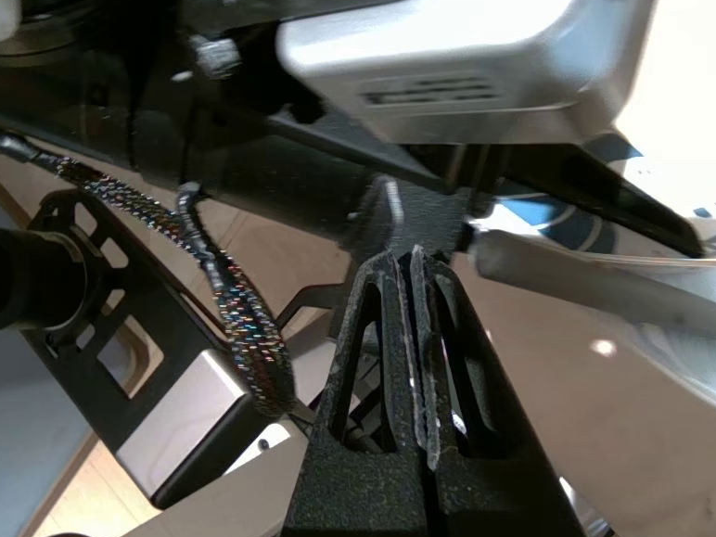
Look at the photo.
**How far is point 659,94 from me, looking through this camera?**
Estimated at 0.250 m.

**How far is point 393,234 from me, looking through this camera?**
Estimated at 0.152 m.

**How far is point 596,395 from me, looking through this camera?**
Estimated at 0.257 m.

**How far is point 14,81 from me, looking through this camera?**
Estimated at 0.143 m.

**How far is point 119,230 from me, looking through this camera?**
Estimated at 0.548 m.

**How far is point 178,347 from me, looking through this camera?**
Estimated at 0.511 m.

